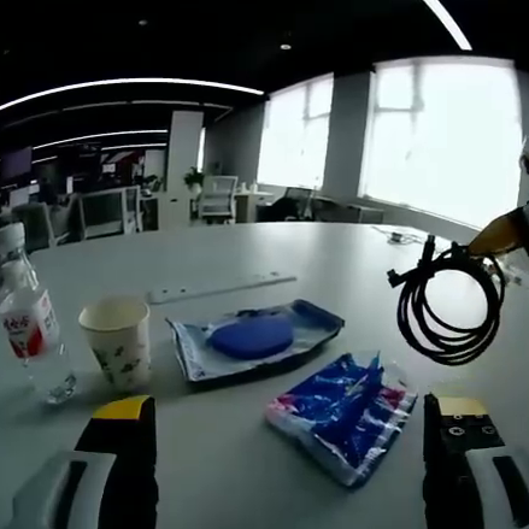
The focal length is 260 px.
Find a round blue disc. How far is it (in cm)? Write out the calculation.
Location: (263, 336)
Opposite edges: (210, 345), (291, 331)
Size in pixels = sqrt((291 - 210)^2 + (345 - 331)^2) = 82 px
Actual size: about 10.4 cm
Distance from the camera = focal length * actual size / size in pixels = 260 * 10.4 / 82 = 33.0 cm
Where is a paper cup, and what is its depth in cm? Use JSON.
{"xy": [113, 344], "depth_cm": 18.0}
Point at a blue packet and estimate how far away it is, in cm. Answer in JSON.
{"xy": [346, 415], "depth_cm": 19.9}
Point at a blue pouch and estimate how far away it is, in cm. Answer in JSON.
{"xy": [309, 325], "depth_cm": 34.7}
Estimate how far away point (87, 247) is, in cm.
63.5
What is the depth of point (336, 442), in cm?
17.6
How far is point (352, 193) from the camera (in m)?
2.688
